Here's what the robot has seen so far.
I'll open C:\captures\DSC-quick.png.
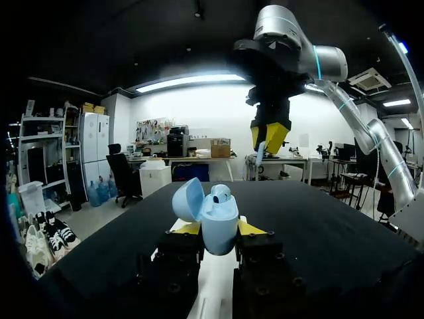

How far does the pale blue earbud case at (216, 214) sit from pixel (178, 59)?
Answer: 3.54 m
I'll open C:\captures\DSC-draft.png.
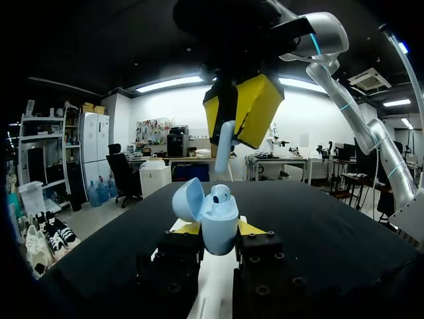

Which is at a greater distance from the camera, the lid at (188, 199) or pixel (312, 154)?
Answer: pixel (312, 154)
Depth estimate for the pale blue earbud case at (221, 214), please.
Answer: 0.09 m
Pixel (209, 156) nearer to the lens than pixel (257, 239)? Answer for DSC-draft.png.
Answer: no
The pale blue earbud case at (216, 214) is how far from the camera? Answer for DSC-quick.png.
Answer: 0.09 m
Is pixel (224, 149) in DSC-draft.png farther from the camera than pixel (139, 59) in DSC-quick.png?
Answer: no
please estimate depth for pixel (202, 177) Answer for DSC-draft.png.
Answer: 2.83 m
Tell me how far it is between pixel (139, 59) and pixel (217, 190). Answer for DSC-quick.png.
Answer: 3.93 m
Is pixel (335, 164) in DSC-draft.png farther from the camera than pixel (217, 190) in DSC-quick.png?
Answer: yes
